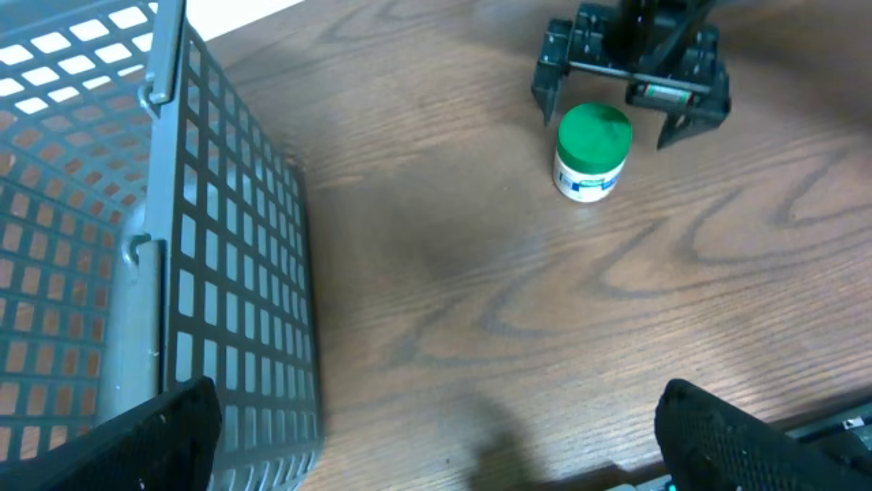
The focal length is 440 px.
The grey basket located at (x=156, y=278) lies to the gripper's left.
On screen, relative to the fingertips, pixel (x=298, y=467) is lower.
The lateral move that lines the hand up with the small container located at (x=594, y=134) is 140 mm right.
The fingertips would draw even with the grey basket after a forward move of 105 mm.
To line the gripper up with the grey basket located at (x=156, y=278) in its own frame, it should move 131 mm left and 31 mm down.
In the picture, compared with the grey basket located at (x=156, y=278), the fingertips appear lower.
